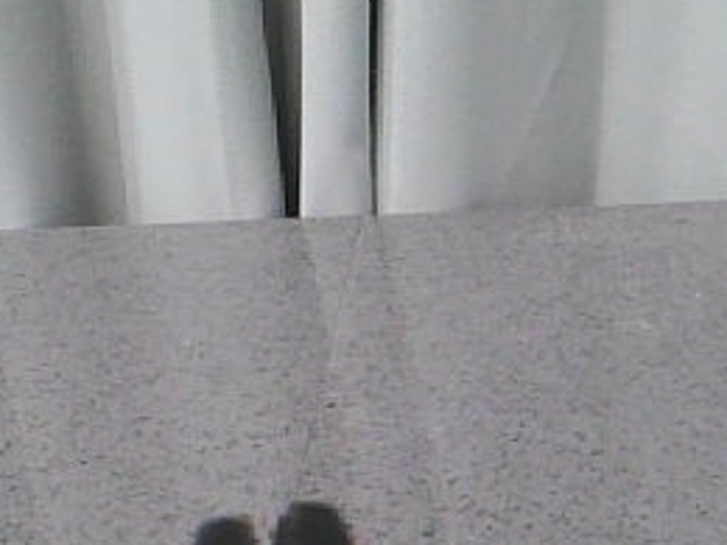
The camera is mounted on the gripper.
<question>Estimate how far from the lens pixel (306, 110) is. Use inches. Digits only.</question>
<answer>29.3</answer>
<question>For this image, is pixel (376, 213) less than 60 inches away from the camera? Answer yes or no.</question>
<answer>yes</answer>
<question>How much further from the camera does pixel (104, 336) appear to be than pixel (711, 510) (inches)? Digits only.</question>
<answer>6.4</answer>
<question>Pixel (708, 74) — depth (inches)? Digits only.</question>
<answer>28.8</answer>
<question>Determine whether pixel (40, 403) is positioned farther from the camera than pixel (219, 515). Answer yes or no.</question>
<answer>yes</answer>
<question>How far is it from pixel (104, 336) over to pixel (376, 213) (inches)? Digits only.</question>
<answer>7.4</answer>
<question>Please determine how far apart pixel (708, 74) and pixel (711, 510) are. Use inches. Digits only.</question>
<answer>12.3</answer>
